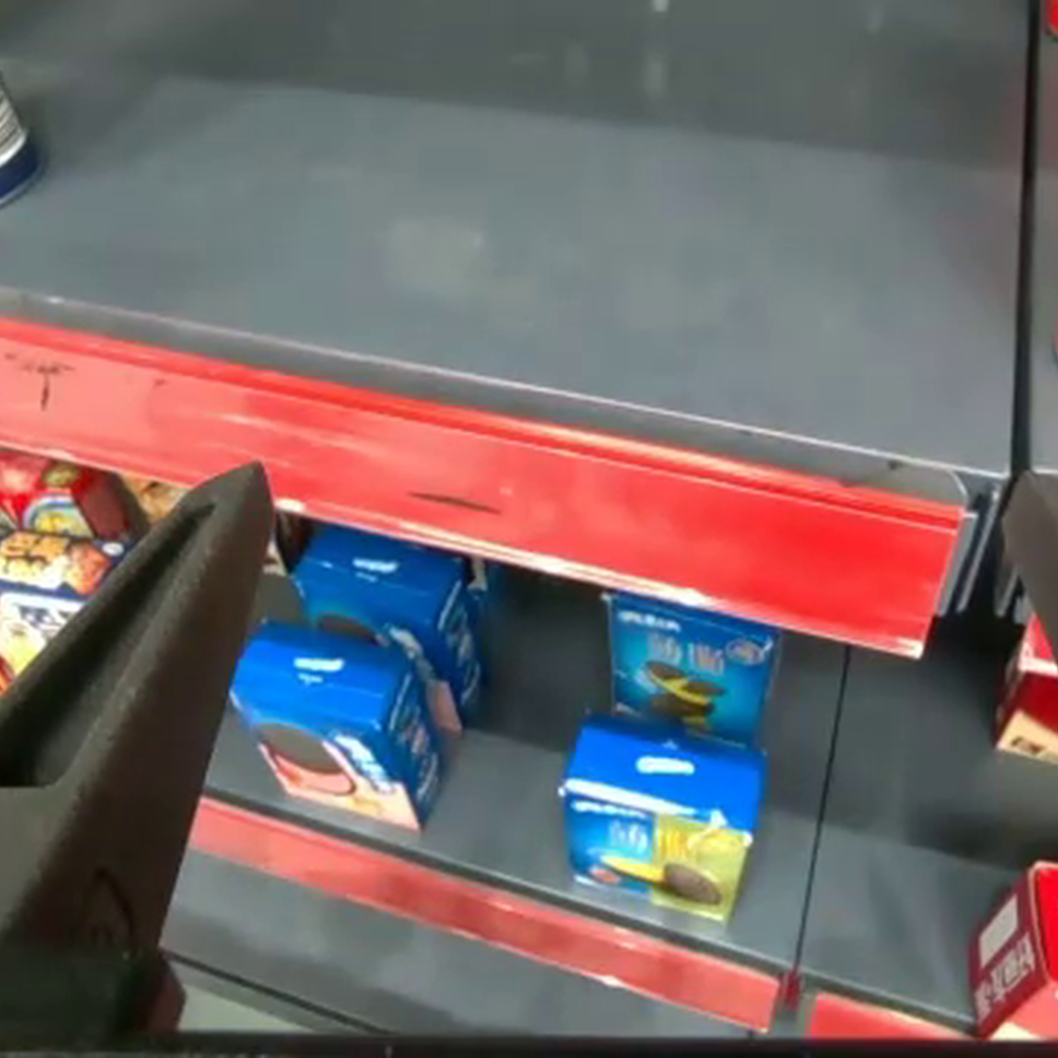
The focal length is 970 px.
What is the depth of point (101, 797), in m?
0.078
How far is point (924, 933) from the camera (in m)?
0.573
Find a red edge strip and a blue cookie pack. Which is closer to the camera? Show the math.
Red edge strip: at (630, 959), depth ≈ 59.9 cm
Blue cookie pack: at (662, 792), depth ≈ 49.6 cm
Depths: 49.6 < 59.9
Closer to the camera: blue cookie pack
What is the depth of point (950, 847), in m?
0.603
